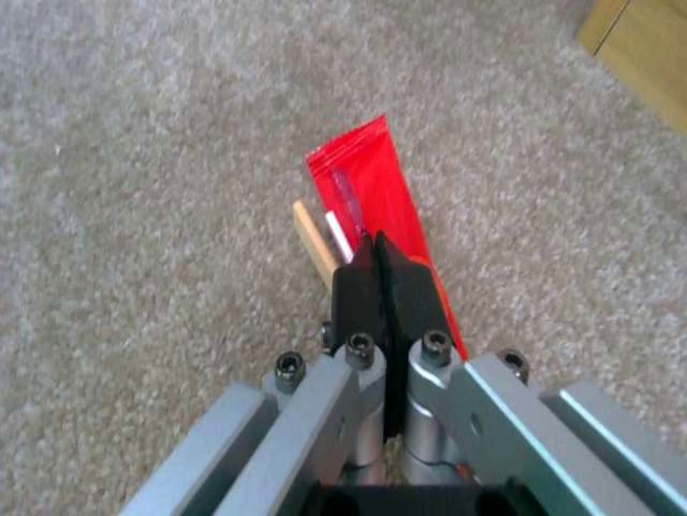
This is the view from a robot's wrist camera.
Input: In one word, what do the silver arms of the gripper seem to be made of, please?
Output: Metal
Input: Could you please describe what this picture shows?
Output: A gripper with black fingertips and silver metal arms is positioned over a shiny red packet, with a tan stick and a thin white stick beside it.
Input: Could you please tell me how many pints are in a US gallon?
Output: Eight pints
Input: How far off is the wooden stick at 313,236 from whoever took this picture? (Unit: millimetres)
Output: 152 millimetres
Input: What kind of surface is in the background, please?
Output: It is a beige-grey carpet.
